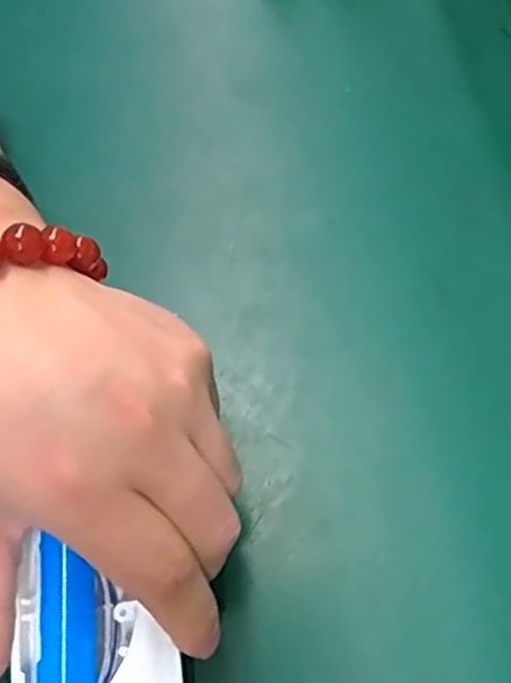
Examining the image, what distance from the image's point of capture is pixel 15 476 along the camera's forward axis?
0.201 meters

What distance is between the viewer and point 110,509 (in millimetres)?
201

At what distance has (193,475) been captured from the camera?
0.216 m

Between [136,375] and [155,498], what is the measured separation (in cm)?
3.8

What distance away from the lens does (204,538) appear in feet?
0.711

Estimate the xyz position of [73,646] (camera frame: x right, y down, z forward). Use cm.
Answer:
(-5.7, 9.8, 22.9)

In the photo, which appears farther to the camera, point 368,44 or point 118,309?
point 368,44

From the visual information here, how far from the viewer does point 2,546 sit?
224 mm

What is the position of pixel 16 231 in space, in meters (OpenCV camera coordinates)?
(-0.079, -0.038, 0.228)

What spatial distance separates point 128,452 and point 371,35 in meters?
0.327

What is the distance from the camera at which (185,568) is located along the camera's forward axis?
0.208 meters

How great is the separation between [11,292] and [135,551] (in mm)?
92

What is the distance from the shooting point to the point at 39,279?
0.753 ft

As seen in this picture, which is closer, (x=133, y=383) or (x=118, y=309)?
(x=133, y=383)

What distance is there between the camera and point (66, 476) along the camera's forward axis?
19.7 cm

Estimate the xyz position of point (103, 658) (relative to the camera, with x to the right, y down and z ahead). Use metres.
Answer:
(-0.047, 0.102, 0.228)

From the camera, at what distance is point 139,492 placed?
205mm

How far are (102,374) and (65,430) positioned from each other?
0.021 meters

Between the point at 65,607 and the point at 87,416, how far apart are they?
70mm

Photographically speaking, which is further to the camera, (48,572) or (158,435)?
(48,572)

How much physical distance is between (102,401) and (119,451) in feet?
0.053

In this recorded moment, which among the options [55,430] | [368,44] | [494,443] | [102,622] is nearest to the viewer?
[55,430]

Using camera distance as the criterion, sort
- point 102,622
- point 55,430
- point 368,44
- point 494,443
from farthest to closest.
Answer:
point 368,44
point 494,443
point 102,622
point 55,430
